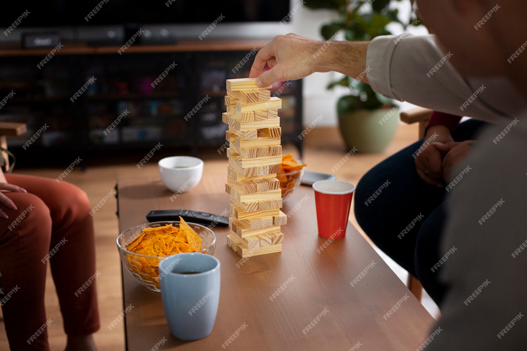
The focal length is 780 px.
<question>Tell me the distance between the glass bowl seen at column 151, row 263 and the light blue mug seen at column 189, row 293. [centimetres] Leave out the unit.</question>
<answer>11.8</answer>
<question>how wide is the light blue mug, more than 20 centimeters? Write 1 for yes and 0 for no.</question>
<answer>0</answer>
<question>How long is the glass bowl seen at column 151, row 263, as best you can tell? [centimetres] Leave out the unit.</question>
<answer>13.4</answer>
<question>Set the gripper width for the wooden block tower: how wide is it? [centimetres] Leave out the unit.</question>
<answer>7.8</answer>
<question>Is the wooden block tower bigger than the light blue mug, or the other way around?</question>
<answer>wooden block tower</answer>
